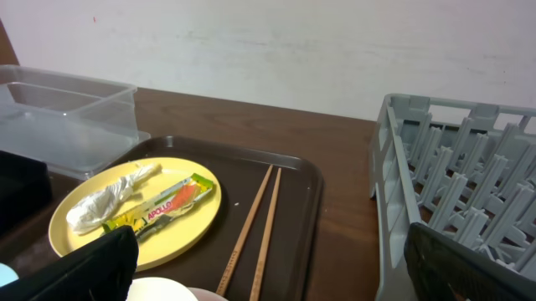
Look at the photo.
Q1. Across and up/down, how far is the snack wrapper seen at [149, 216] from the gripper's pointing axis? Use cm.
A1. Left by 13.7 cm; down by 13.2 cm

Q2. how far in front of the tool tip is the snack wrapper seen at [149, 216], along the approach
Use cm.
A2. About 18.2 cm

